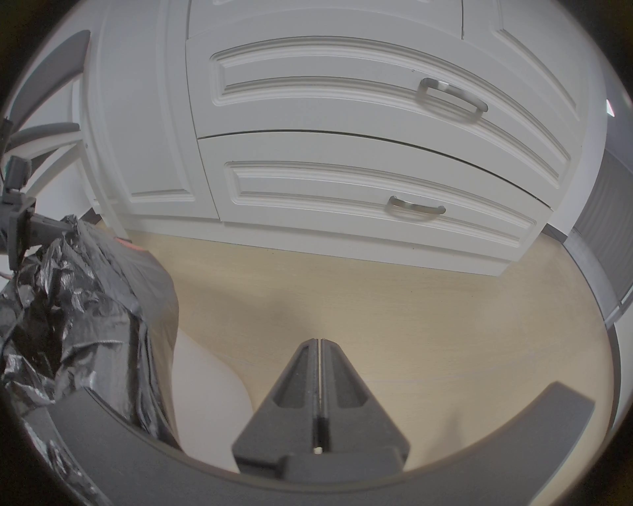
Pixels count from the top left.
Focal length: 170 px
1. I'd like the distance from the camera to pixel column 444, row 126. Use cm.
about 17.3 centimeters
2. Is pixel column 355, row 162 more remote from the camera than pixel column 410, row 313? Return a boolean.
false
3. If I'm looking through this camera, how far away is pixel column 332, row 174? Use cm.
about 26.1 centimeters
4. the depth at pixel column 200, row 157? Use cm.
about 25.6 centimeters
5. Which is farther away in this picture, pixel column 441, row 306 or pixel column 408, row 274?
pixel column 408, row 274
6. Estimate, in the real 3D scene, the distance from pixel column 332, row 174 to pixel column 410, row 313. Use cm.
about 30.1 centimeters
